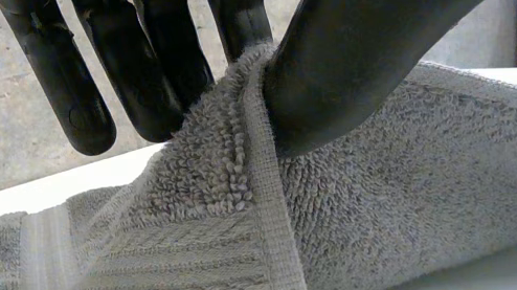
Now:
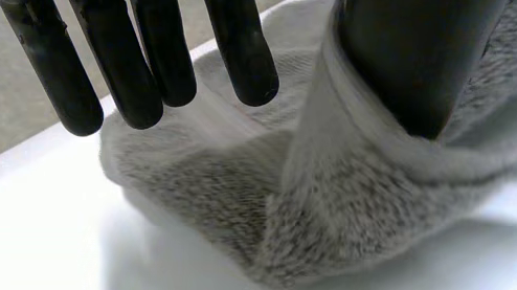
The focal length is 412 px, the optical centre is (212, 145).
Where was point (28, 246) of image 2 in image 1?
out of view
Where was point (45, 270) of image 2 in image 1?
out of view
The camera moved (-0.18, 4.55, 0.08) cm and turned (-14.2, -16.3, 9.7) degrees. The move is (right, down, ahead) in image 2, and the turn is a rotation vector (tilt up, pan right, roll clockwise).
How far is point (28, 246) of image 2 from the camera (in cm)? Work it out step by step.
Match in image 1: out of view, so can't triangulate
Depth by eye ≈ 31.4 cm
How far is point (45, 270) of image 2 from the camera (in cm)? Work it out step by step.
Match in image 1: out of view, so can't triangulate
Depth by eye ≈ 27.8 cm
